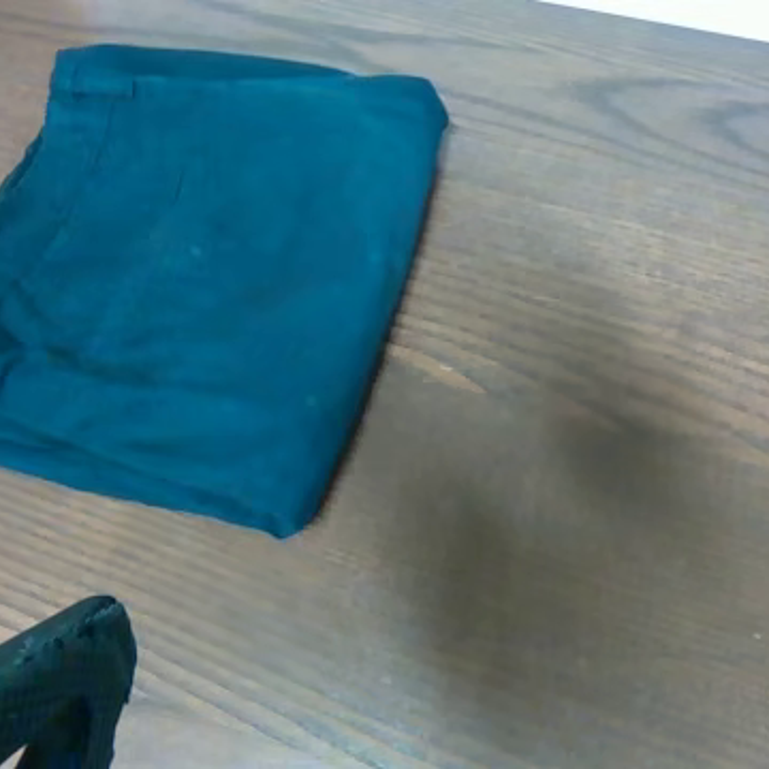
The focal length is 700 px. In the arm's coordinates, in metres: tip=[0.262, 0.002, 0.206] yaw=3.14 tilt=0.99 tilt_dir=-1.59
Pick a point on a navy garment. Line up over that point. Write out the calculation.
Navy garment: at (127, 344)
Spot straight below the gripper: (442, 740)
Error right in the picture ≈ -0.158 m
Error up in the picture ≈ 0.168 m
Picture right, in the arm's axes = (cos(yaw), sin(yaw)) = (cos(3.14), sin(3.14)) = (-1.000, 0.002)
Picture up, in the arm's axes = (-sin(yaw), cos(yaw)) = (-0.002, -1.000)
Move = error right × picture right + error up × picture up = -0.158 × (-1.000, 0.002) + 0.168 × (-0.002, -1.000) = (0.158, -0.168) m
Goal = tip + move = (0.262, 0.002) + (0.158, -0.168) = (0.420, -0.166) m
Length of the move = √(0.158² + (-0.168)²) = 0.231 m
Lined up to begin with (within 0.02 m)? 0.231 ≥ 0.02, so no
